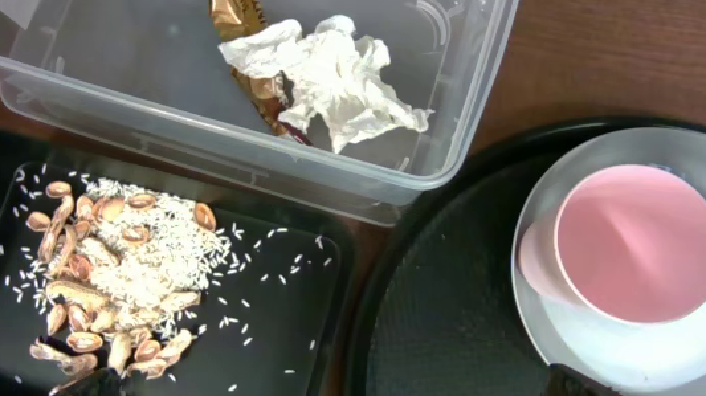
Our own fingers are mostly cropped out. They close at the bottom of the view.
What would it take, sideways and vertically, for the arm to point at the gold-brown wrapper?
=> 2.9 inches left and 3.0 inches up.
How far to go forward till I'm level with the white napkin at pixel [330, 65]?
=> 8.6 inches.
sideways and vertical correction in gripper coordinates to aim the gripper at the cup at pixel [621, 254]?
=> 6.5 inches right and 1.8 inches down.
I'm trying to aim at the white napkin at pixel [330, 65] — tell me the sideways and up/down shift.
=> 0.1 inches left and 2.0 inches up.
